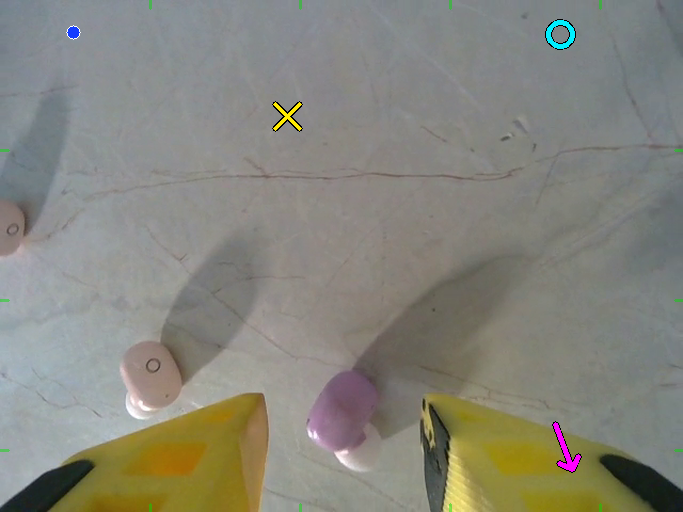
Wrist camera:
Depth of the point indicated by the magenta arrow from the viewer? Approximately 60mm
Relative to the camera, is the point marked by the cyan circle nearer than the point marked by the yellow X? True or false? True
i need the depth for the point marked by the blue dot Approximately 124mm
